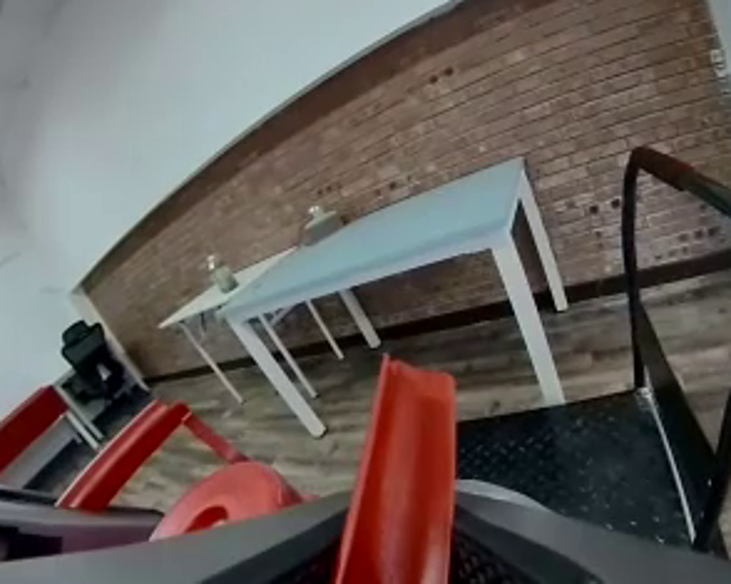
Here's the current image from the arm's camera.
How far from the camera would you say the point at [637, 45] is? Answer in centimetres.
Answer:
Roughly 106.0 centimetres.
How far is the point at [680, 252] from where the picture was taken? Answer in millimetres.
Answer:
The point at [680, 252] sits about 1327 millimetres away.
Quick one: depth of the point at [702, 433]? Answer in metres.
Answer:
Estimated at 0.361 metres.
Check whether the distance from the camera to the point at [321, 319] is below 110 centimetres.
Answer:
no
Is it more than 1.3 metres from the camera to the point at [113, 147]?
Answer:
yes
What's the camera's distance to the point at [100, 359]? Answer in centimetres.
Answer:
About 356.1 centimetres from the camera.
